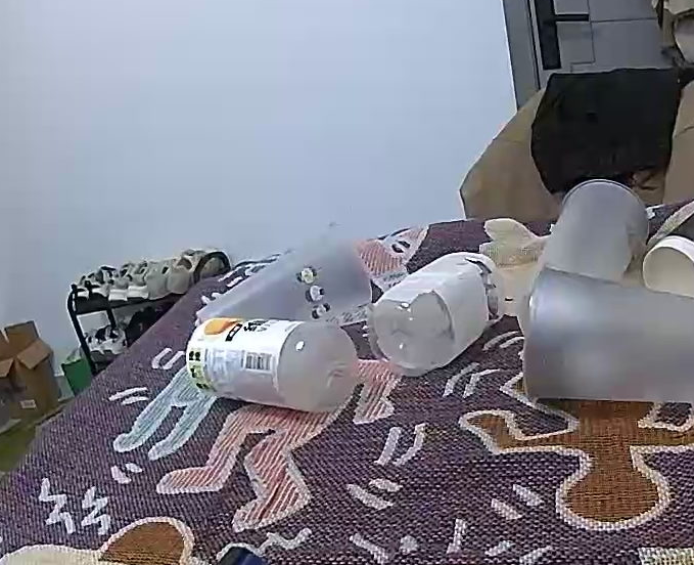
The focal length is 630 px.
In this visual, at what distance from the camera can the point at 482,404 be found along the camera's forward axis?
0.398 m

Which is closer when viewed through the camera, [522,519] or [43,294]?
[522,519]

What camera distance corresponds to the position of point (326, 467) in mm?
377

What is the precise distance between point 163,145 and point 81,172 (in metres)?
0.410

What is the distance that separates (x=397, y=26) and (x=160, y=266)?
1.084 meters

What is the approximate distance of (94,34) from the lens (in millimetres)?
2063

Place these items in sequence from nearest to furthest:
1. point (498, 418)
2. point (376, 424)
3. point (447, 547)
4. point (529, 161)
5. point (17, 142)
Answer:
point (447, 547), point (498, 418), point (376, 424), point (529, 161), point (17, 142)

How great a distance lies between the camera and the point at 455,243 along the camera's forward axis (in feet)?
2.169

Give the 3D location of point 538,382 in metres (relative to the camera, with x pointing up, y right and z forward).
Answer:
(-0.058, 0.111, 0.351)

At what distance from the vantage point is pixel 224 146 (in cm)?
207.3

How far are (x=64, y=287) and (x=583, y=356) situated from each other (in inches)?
99.92

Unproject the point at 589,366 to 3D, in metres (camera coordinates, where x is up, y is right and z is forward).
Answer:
(-0.048, 0.138, 0.338)

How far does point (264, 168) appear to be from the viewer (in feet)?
6.761

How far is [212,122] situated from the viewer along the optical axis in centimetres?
205.7

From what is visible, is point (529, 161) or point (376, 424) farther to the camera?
point (529, 161)

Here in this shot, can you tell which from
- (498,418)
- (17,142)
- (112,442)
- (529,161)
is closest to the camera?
(498,418)

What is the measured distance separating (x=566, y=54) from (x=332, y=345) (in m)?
1.554

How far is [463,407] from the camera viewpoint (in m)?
0.401

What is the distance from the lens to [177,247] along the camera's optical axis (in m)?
2.249

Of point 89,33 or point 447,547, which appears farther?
point 89,33

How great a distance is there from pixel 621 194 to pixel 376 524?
383 mm

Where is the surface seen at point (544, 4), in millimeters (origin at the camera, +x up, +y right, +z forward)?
(823, 519, 1637)

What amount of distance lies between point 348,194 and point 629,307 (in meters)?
1.713
